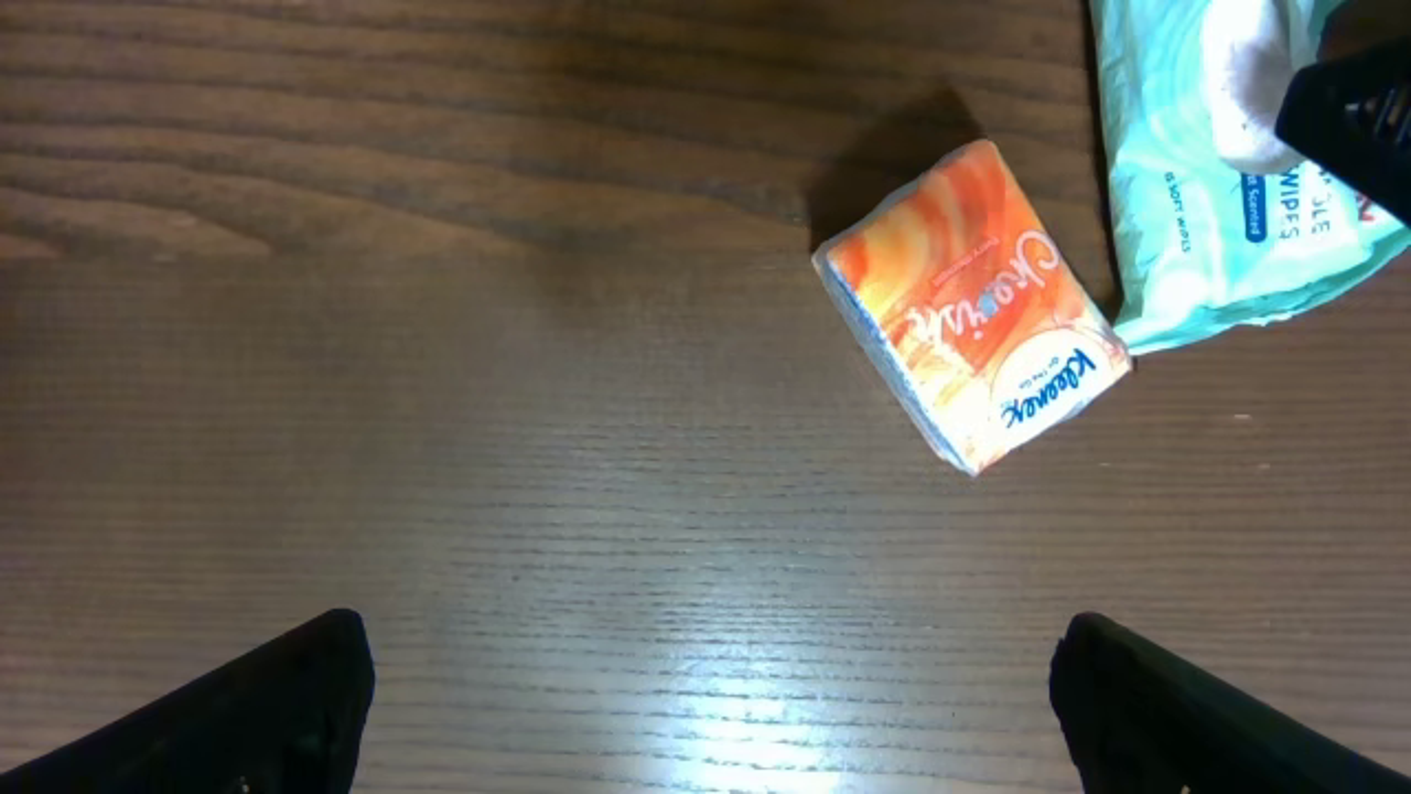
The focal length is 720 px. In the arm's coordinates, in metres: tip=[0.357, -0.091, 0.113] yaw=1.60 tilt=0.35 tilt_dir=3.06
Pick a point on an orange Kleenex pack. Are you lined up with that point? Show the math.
Orange Kleenex pack: at (997, 351)
Where the gripper would land: (692, 468)
Gap right in the picture: about 0.077 m
Gap up in the picture: about 0.037 m
Picture right, in the arm's axes = (cos(yaw), sin(yaw)) = (cos(1.60), sin(1.60)) = (-0.029, 1.000)
Picture up, in the arm's axes = (-sin(yaw), cos(yaw)) = (-1.000, -0.029)
Move = gap right * picture right + gap up * picture up = 0.077 * (-0.029, 1.000) + 0.037 * (-1.000, -0.029) = (-0.039, 0.076) m
New position = tip + move = (0.357, -0.091) + (-0.039, 0.076) = (0.318, -0.015) m
Length of the move = sqrt((-0.039)^2 + 0.076^2) = 0.085 m
Lined up (within 0.02 m)? 0.085 >= 0.02, so no
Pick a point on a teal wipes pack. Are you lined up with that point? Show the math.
Teal wipes pack: at (1246, 245)
Where the gripper would land: (692, 468)
Gap right in the picture: about 0.140 m
Gap up in the picture: about 0.064 m
Picture right, in the arm's axes = (cos(yaw), sin(yaw)) = (cos(1.60), sin(1.60)) = (-0.029, 1.000)
Picture up, in the arm's axes = (-sin(yaw), cos(yaw)) = (-1.000, -0.029)
Move = gap right * picture right + gap up * picture up = 0.140 * (-0.029, 1.000) + 0.064 * (-1.000, -0.029) = (-0.068, 0.138) m
New position = tip + move = (0.357, -0.091) + (-0.068, 0.138) = (0.289, 0.047) m
Length of the move = sqrt((-0.068)^2 + 0.138^2) = 0.154 m
Lined up (within 0.02 m)? 0.154 >= 0.02, so no
